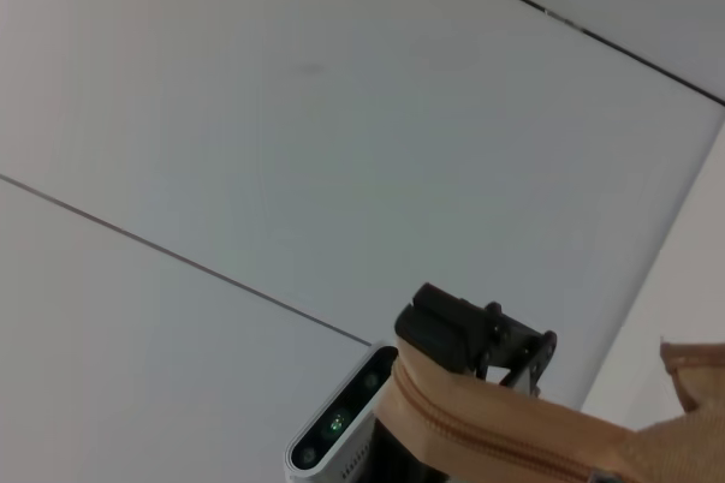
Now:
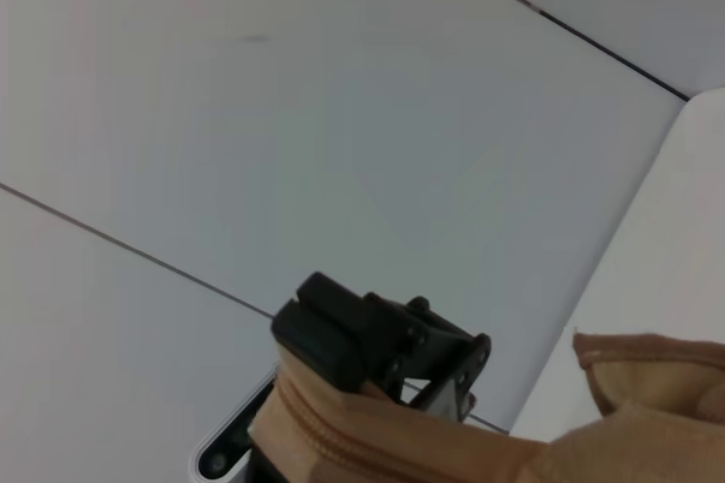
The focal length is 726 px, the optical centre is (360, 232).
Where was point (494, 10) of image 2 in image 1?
[537, 30]
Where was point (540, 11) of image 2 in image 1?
[582, 29]
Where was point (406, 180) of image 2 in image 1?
[457, 196]
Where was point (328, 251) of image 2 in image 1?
[385, 266]
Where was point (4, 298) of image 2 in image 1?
[89, 319]
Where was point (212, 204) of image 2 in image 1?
[275, 226]
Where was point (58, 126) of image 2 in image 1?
[133, 159]
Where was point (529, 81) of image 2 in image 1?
[573, 96]
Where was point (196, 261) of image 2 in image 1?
[262, 279]
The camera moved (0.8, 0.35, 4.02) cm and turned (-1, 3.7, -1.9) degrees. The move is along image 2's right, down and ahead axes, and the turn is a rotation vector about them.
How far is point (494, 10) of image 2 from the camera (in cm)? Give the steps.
Same point in image 1: (537, 30)
Lens distortion: small
With the camera's turn undone = (537, 30) rotated by (1, -3.7, 1.9) degrees = (495, 24)
Disparity in y = 24 − 10 = 14 px
Pixels from centre = 24 − 232 = -208 px
Depth = (focal length × move down − pixels from centre × move ahead) / disparity = (726 × 0.35 − (-208) × 4.02) / 14 = (254.1 − (-836.16)) / 14 = 1090.26 / 14 = 77.9 cm
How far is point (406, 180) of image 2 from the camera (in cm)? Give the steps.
Same point in image 1: (457, 196)
Lens distortion: small
With the camera's turn undone = (457, 196) rotated by (1, -3.7, 1.9) degrees = (411, 186)
Disparity in y = 186 − 180 = 6 px, too small to triangulate
Depth ≈ 76.2 cm
